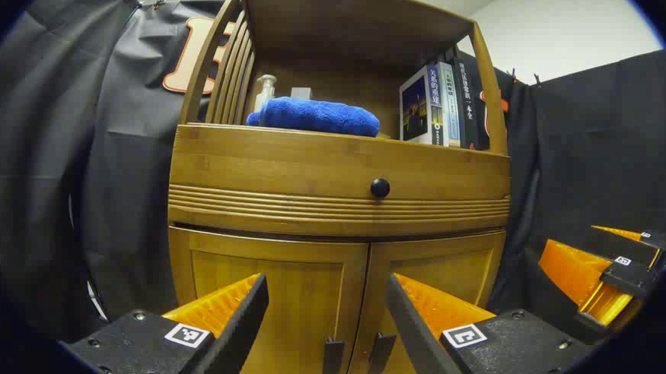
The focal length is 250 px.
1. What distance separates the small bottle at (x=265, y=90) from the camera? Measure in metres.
0.516 m.
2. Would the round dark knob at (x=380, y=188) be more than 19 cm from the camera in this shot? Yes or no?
Yes.
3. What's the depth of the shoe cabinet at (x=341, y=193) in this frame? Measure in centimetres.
28.7 cm.
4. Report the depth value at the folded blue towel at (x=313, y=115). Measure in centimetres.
32.0 cm.
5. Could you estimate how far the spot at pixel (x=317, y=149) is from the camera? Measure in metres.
0.283 m.
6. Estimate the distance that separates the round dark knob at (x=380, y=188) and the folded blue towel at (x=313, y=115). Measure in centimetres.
14.6 cm.
